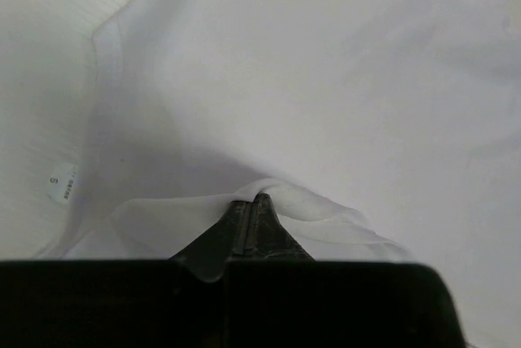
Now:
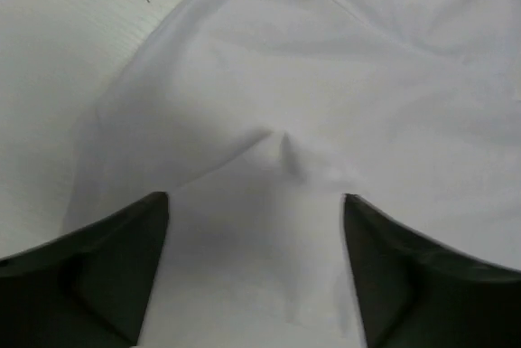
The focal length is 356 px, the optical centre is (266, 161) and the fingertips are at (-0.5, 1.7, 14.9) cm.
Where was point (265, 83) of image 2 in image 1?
[274, 9]
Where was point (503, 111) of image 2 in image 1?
[499, 44]
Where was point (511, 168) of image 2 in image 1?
[505, 100]
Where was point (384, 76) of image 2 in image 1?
[387, 4]
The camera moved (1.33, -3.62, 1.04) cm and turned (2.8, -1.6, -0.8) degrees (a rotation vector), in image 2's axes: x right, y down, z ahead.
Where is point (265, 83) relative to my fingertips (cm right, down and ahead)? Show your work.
Match in image 1: (274, 9)
Lens distortion: small
Without the rotation = (274, 9) rotated by (-2.8, 1.6, 0.8) degrees = (286, 29)
Parallax in y = 29 - 83 = -54 px
Pixels from centre = 29 - 161 = -132 px
Depth = (focal length · move down - pixels from centre · move ahead) / parallax = (356 · (-3.62) - (-132) · 1.04) / (-54) = (-1288.72 - (-137.28)) / (-54) = -1151.44 / (-54) = 21.3 cm
Right of the camera = (x - centre x) · depth / focal length = (265 - 266) · 21.3 / 356 = -0.1 cm
Down from the camera = (y - centre y) · depth / focal length = (83 - 161) · 21.3 / 356 = -4.7 cm
Offset = (right, down, depth) - fingertips = (-0.1, -4.7, 21.3) - (-0.5, 1.7, 14.9) = (0.4, -6.4, 6.4) cm
If I closed now, would that point be between the fingertips? no
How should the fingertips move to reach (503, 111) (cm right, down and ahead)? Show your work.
Match in image 1: (499, 44)
Lens distortion: small
Without the rotation = (499, 44) rotated by (-2.8, 1.6, 0.8) degrees = (511, 64)
Parallax in y = 64 - 111 = -47 px
Pixels from centre = 64 - 161 = -97 px
Depth = (focal length · move down - pixels from centre · move ahead) / parallax = (356 · (-3.62) - (-97) · 1.04) / (-47) = (-1288.72 - (-100.88)) / (-47) = -1187.84 / (-47) = 25.3 cm
Right of the camera ≈ 17.1 cm
Down from the camera ≈ -3.6 cm
Offset = (right, down, depth) - fingertips = (17.1, -3.6, 25.3) - (-0.5, 1.7, 14.9) = (17.6, -5.3, 10.4) cm
If I closed now, would that point be between the fingertips? no
